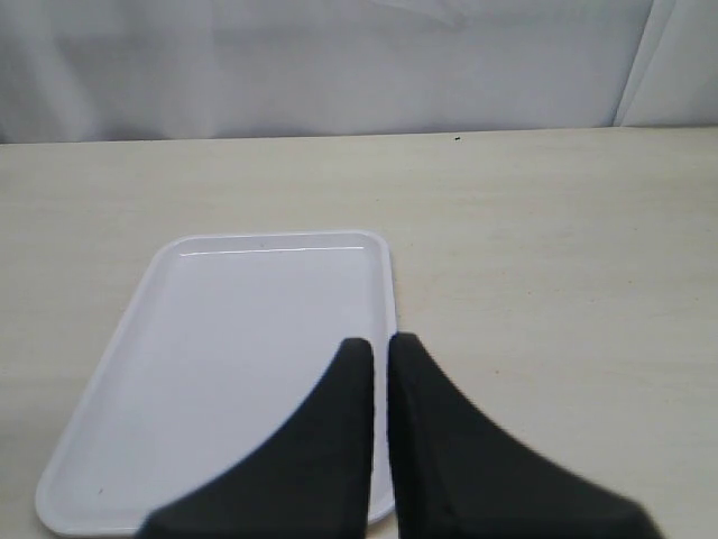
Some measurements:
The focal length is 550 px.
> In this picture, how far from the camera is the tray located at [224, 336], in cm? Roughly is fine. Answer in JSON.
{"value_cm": 38}
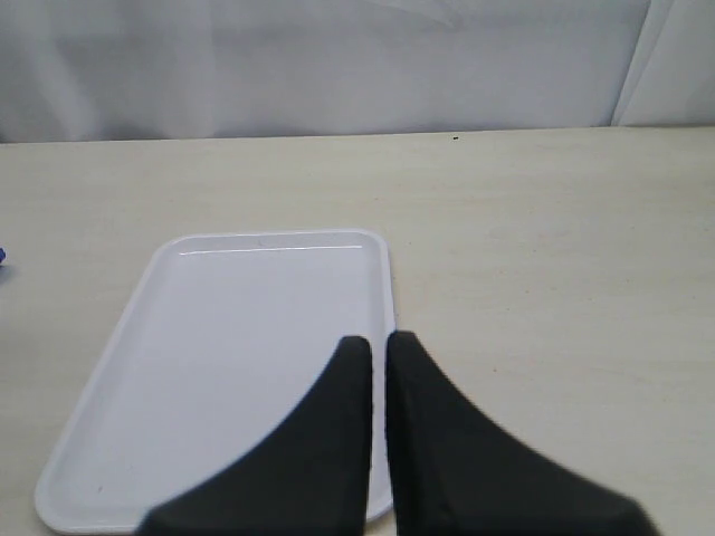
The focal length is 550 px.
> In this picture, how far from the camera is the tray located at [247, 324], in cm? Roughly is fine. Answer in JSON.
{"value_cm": 39}
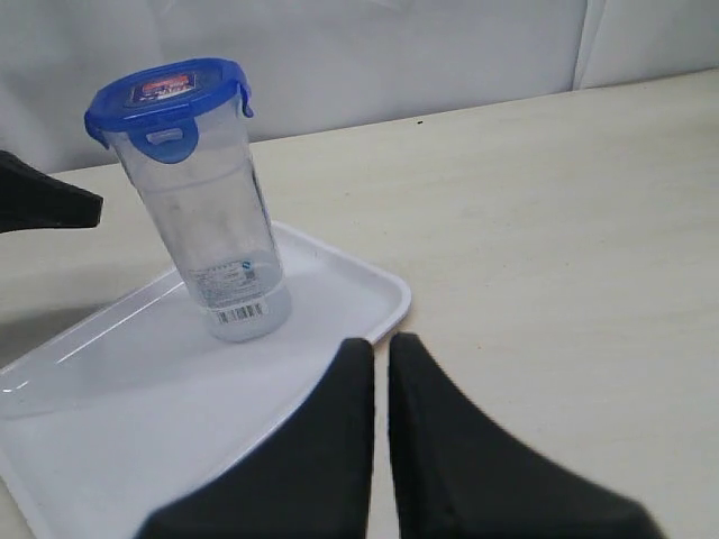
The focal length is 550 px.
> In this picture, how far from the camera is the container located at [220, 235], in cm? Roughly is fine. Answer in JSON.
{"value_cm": 32}
